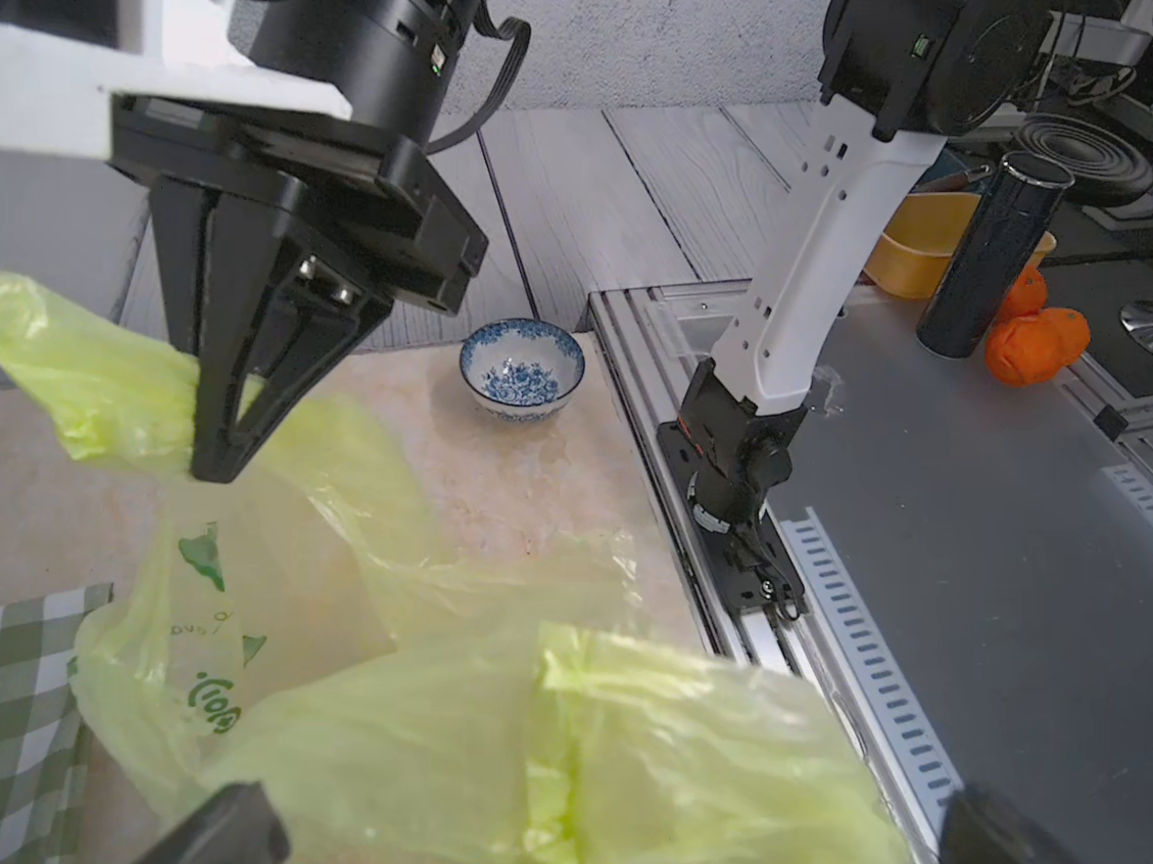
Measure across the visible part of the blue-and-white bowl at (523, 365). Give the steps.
Physical size: about 11.9 cm
Edges: (460, 370), (584, 370)
Size in pixels = 584 - 460 = 124 px
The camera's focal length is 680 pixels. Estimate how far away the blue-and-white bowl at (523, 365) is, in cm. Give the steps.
Distance from the camera = focal length * physical size / size in pixels = 680 * 11.9 / 124 = 65.3 cm
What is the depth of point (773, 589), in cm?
55.5
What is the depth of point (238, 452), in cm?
20.6
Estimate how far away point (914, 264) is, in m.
0.820
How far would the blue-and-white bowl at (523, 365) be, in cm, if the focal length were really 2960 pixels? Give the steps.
Distance from the camera = focal length * physical size / size in pixels = 2960 * 11.9 / 124 = 284.1 cm
